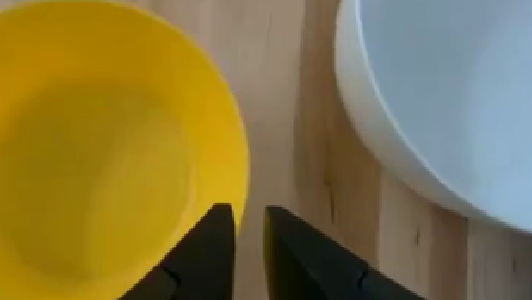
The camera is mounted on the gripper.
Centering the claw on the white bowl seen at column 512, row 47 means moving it 14.7 cm to the right and 2.3 cm up.
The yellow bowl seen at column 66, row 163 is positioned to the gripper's left.
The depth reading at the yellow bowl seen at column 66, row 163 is 21.3 cm.
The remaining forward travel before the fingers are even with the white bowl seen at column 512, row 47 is 15.1 cm.
